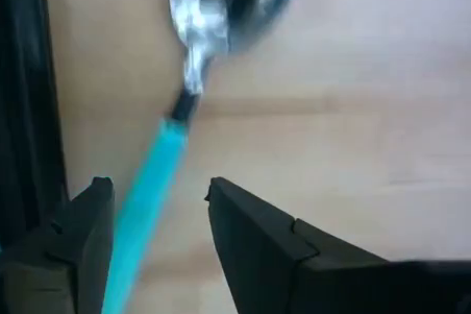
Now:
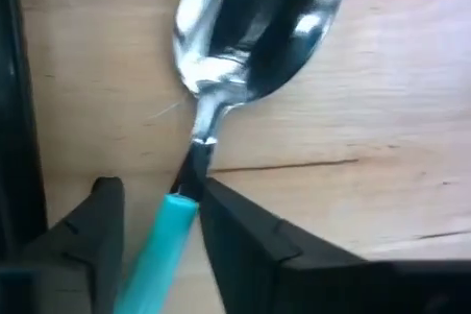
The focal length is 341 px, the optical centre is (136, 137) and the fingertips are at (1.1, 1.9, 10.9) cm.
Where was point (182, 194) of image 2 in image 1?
[175, 126]
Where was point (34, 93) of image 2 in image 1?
[53, 43]
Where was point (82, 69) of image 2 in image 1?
[95, 20]
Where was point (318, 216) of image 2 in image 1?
[291, 156]
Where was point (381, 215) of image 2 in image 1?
[349, 160]
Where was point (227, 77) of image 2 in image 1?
[212, 32]
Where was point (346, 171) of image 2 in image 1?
[315, 118]
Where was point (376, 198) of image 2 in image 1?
[342, 143]
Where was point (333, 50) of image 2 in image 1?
[304, 8]
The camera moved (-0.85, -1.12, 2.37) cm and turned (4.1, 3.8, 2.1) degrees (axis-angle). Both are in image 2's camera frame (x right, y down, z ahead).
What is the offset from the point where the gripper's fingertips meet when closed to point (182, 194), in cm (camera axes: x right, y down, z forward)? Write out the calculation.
Same point in image 1: (175, 126)
Lens distortion: small
Corrected for the turn = (175, 126) rotated by (-4.1, -3.8, -2.1) degrees = (152, 149)
Shift in y = 149 - 194 = -45 px
Pixels from centre = 149 - 137 = 12 px
Depth = (focal length * move down - pixels from centre * move ahead) / shift = (341 * (-1.12) - 12 * 2.37) / (-45) = (-381.92 - 28.44) / (-45) = -410.36 / (-45) = 9.1 cm
Right of the camera = (x - centre x) * depth / focal length = (182 - 136) * 9.1 / 341 = 1.2 cm
Down from the camera = (y - centre y) * depth / focal length = (194 - 137) * 9.1 / 341 = 1.5 cm
Offset = (right, down, depth) - fingertips = (1.2, 1.5, 9.1) - (1.1, 1.9, 10.9) = (0.1, -0.4, -1.8) cm
Between the fingers? yes
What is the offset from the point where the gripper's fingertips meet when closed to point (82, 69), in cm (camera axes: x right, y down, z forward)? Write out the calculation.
Same point in image 1: (95, 20)
Lens distortion: small
Corrected for the turn = (95, 20) rotated by (-4.1, -3.8, -2.1) degrees = (69, 48)
Shift in y = 48 - 69 = -21 px
Pixels from centre = 48 - 137 = -89 px
Depth = (focal length * move down - pixels from centre * move ahead) / shift = (341 * (-1.12) - (-89) * 2.37) / (-21) = (-381.92 - (-210.93)) / (-21) = -170.99 / (-21) = 8.1 cm
Right of the camera = (x - centre x) * depth / focal length = (82 - 136) * 8.1 / 341 = -1.3 cm
Down from the camera = (y - centre y) * depth / focal length = (69 - 137) * 8.1 / 341 = -1.6 cm
Offset = (right, down, depth) - fingertips = (-1.3, -1.6, 8.1) - (1.1, 1.9, 10.9) = (-2.4, -3.5, -2.8) cm
Between the fingers? no
